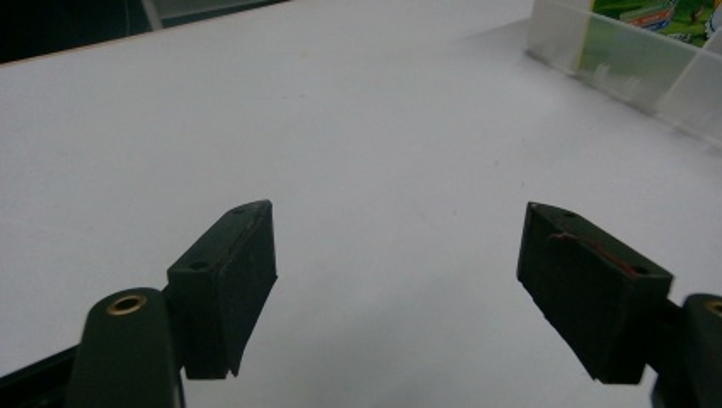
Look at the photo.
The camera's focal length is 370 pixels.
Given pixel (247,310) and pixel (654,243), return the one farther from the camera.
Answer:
pixel (654,243)
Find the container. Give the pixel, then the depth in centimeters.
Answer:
(622,72), 27.2 cm
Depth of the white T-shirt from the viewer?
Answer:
not in frame
